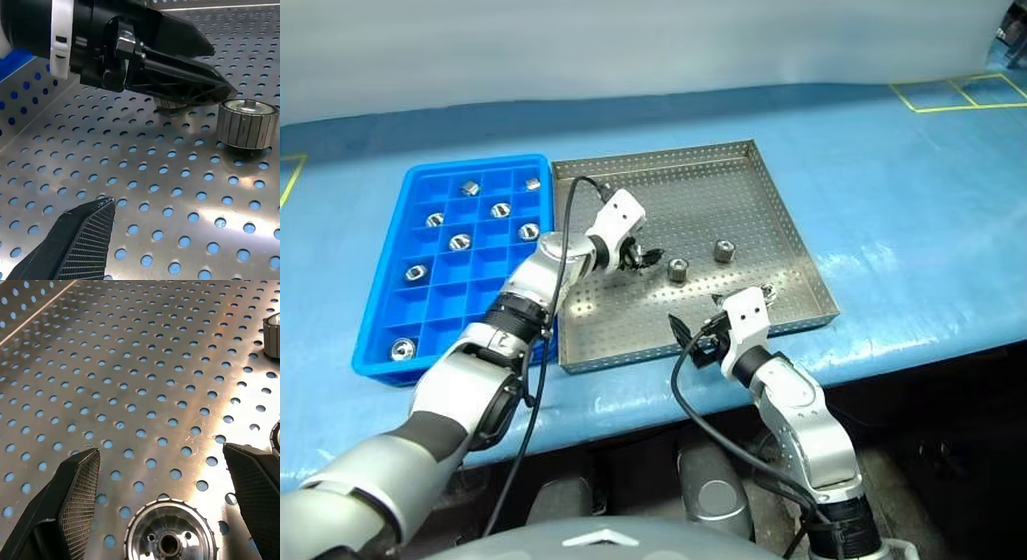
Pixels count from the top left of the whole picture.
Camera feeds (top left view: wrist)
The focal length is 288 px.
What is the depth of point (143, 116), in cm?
24.8
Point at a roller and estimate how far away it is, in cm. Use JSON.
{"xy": [248, 125], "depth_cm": 17.6}
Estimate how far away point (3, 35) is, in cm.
16.5
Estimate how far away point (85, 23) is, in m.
0.160
